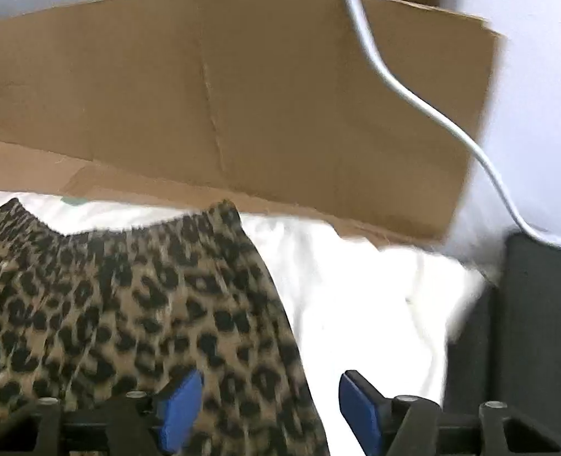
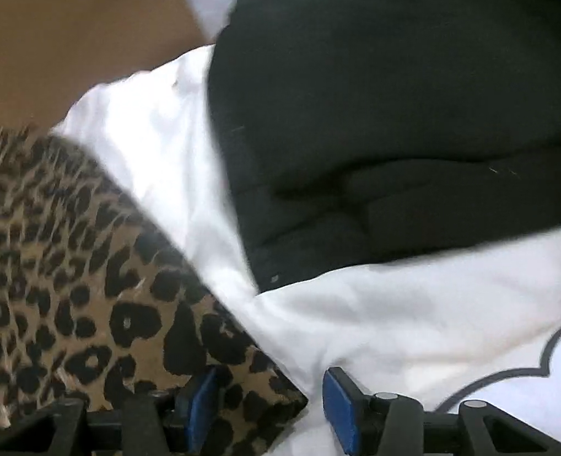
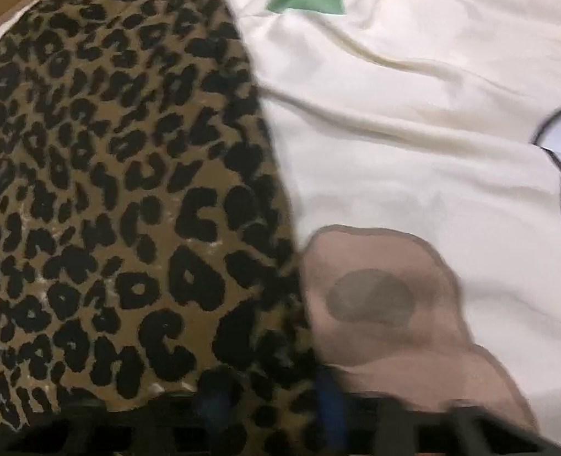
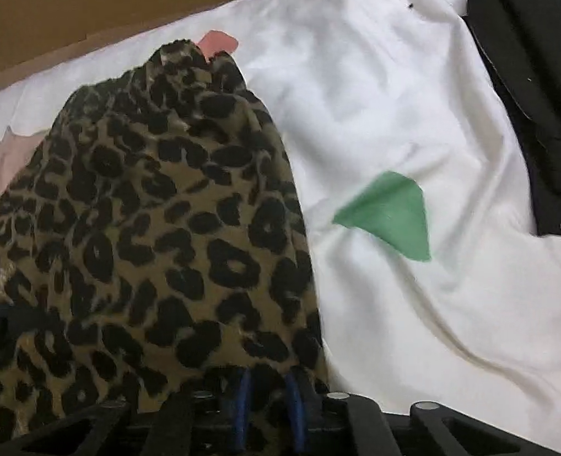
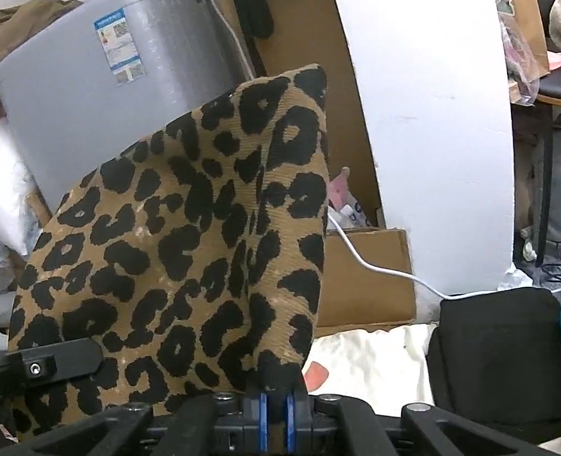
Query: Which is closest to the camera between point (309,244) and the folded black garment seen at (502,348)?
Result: Point (309,244)
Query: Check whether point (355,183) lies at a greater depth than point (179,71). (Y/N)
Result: Y
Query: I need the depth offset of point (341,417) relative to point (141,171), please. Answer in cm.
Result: Approx. -9.8 centimeters
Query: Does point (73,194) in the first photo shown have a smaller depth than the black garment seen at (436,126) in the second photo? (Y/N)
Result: N
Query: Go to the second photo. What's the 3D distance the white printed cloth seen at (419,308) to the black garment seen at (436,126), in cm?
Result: Approx. 7.8 centimeters
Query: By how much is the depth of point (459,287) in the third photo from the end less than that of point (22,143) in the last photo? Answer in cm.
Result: 70.3 centimeters
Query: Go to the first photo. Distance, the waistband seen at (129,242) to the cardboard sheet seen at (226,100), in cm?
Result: Approx. 16.0 centimeters
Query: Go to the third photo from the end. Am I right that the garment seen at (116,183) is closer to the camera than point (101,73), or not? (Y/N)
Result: Y
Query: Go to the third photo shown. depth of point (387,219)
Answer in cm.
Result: Approx. 16.1 centimeters
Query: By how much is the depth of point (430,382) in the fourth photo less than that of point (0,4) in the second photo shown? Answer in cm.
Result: 18.1 centimeters
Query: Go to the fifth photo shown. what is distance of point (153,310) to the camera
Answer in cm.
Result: Approx. 18.9 centimeters
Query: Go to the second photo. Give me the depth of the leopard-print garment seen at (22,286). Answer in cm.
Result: Approx. 22.0 centimeters
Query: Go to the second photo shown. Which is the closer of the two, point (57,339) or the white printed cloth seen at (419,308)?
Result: The white printed cloth seen at (419,308)
